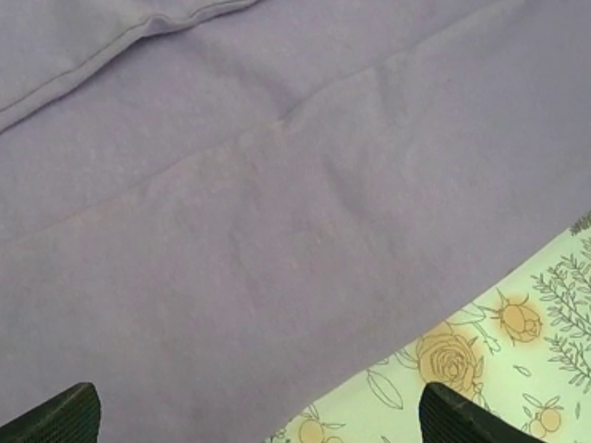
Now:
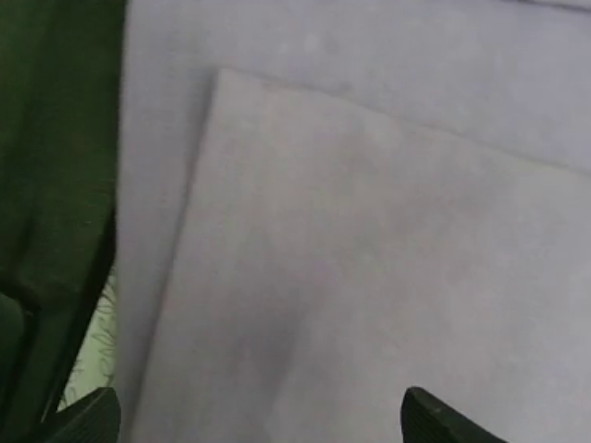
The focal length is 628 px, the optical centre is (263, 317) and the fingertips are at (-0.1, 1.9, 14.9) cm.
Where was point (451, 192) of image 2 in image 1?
[28, 276]
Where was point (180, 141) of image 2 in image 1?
out of view
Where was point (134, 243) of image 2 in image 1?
out of view
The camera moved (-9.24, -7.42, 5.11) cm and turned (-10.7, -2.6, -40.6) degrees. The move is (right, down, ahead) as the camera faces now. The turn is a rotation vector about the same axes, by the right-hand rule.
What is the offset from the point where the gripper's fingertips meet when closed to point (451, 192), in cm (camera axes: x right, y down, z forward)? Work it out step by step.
Same point in image 1: (28, 276)
Lens distortion: small
With the camera's turn undone = (28, 276) rotated by (10.7, 2.6, 40.6) degrees = (173, 25)
Parallax in x = 173 - 451 = -278 px
Pixels from centre = 173 - 263 = -90 px
Depth = (focal length * move right - pixels from centre * move ahead) / parallax = (628 * (-9.24) - (-90) * 5.11) / (-278) = (-5802.72 - (-459.9)) / (-278) = -5342.82 / (-278) = 19.2 cm
Right of the camera = (x - centre x) * depth / focal length = (451 - 263) * 19.2 / 628 = 5.7 cm
Down from the camera = (y - centre y) * depth / focal length = (192 - 317) * 19.2 / 628 = -3.8 cm
Offset = (right, down, depth) - fingertips = (5.7, -3.8, 19.2) - (-0.1, 1.9, 14.9) = (5.8, -5.7, 4.3) cm
Would the fingertips close on that exact spot? no
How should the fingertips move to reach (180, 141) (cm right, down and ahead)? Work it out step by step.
Same point in image 1: out of view, so can't triangulate
Depth by eye: about 18.4 cm
Right of the camera = (x - centre x) * depth / focal length = (180 - 263) * 18.4 / 628 = -2.4 cm
Down from the camera = (y - centre y) * depth / focal length = (141 - 317) * 18.4 / 628 = -5.2 cm
Offset = (right, down, depth) - fingertips = (-2.4, -5.2, 18.4) - (-0.1, 1.9, 14.9) = (-2.3, -7.1, 3.5) cm
Would the fingertips close on that exact spot? no
